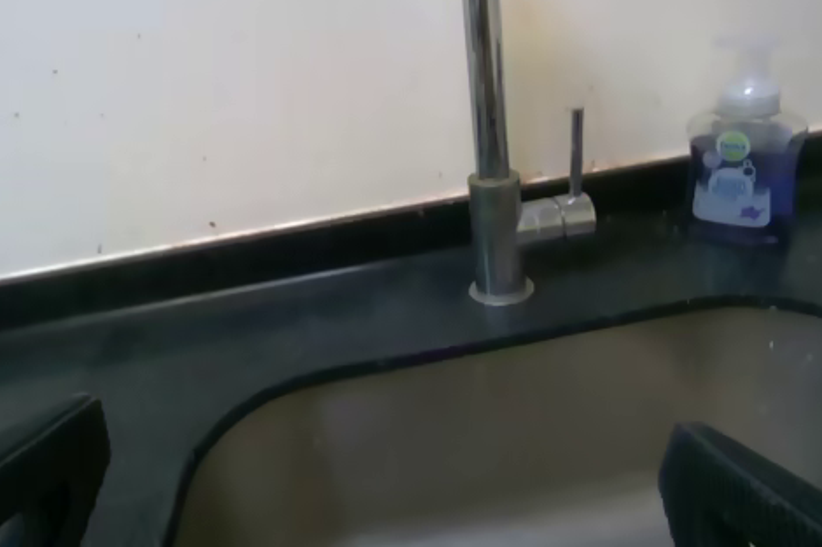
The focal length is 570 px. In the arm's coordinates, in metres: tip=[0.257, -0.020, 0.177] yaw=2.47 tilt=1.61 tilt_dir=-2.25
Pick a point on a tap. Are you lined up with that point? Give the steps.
Tap: at (483, 126)
Spot straight below the gripper: below the picture
Gap right in the picture ≈ 0.058 m
Gap up in the picture ≈ 0.330 m
Picture right, in the arm's axes = (cos(yaw), sin(yaw)) = (cos(2.47), sin(2.47)) = (-0.783, 0.622)
Picture up, in the arm's axes = (-sin(yaw), cos(yaw)) = (-0.622, -0.783)
Move = gap right * picture right + gap up * picture up = 0.058 * (-0.783, 0.622) + 0.330 * (-0.622, -0.783) = (-0.251, -0.222) m
Target = tip + move = (0.257, -0.020) + (-0.251, -0.222) = (0.006, -0.242) m
Distance to move = sqrt((-0.251)^2 + (-0.222)^2) = 0.335 m
Lined up (within 0.02 m)? 0.335 >= 0.02, so no
